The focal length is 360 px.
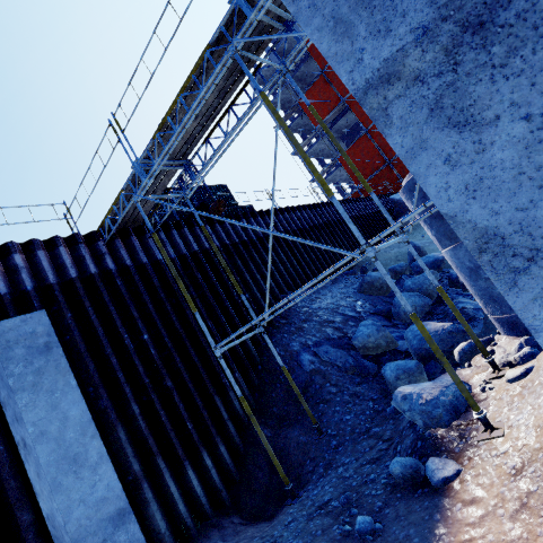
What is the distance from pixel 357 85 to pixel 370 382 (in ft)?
29.8

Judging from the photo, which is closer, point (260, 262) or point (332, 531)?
point (332, 531)

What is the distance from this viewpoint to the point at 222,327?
10.9m

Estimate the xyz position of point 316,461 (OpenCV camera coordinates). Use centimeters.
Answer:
(92, 395, 777)

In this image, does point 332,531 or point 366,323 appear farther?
point 366,323

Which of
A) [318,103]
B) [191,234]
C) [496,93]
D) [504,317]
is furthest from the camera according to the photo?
[318,103]

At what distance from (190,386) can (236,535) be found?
10.8 feet

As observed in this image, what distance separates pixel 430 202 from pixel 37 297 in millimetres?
8045

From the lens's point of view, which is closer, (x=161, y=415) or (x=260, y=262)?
(x=161, y=415)

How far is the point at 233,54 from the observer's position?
18.8 ft

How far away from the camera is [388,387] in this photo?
869cm

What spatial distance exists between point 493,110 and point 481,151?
10 cm

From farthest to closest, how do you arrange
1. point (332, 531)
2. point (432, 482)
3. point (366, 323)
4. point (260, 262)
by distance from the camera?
point (260, 262), point (366, 323), point (332, 531), point (432, 482)

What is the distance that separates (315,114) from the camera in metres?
6.71

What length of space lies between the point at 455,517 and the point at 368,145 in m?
36.1

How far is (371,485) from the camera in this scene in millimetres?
5730

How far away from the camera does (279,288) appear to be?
539 inches

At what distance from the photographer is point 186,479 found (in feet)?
26.7

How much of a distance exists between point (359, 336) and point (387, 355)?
0.92m

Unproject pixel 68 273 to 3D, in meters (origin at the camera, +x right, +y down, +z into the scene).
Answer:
(-4.96, 0.04, 8.59)

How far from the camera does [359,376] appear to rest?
9579 mm

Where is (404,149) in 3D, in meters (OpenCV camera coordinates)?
(0.36, -0.34, 1.00)

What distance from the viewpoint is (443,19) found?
2.89ft
